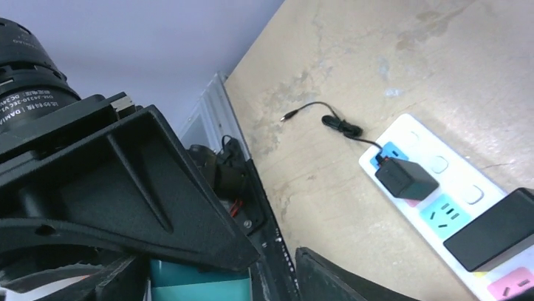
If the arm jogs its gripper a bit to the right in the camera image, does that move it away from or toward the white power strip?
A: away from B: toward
B
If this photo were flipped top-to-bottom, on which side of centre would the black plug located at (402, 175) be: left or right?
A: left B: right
B
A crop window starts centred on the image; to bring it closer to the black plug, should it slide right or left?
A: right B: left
A
